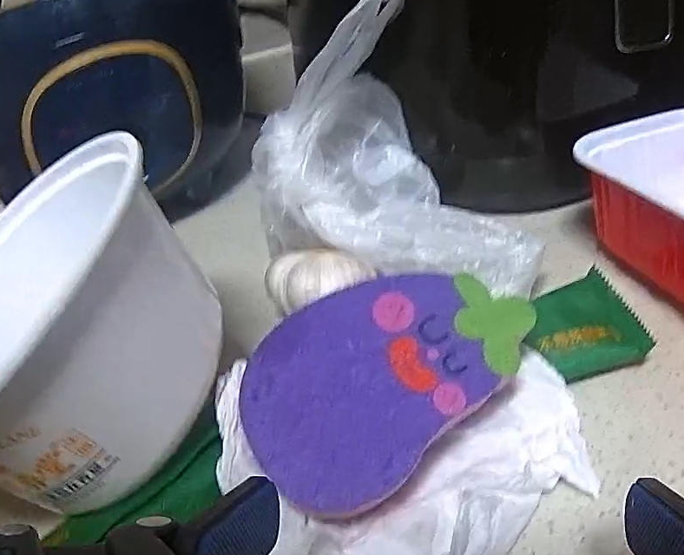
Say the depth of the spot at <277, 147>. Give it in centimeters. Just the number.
34
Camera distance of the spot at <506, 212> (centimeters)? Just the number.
39
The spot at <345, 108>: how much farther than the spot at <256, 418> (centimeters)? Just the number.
13
